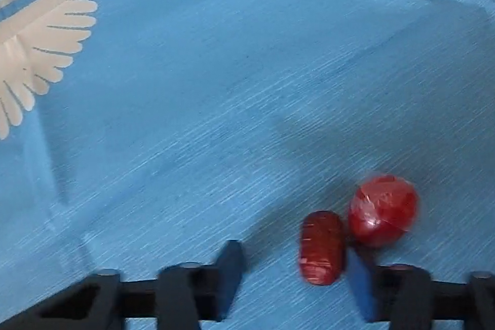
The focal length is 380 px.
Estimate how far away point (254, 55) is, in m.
0.229
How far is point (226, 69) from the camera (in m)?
0.224
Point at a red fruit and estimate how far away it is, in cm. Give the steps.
Pixel: (384, 203)
Edge pixels: (354, 197), (411, 225)
Span in pixels = sqrt((411 - 354)^2 + (225 - 197)^2) = 64 px
Physical span: about 2.8 cm
Distance = focal length * physical span / span in pixels = 380 * 2.8 / 64 = 16.6 cm
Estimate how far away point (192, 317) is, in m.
0.075
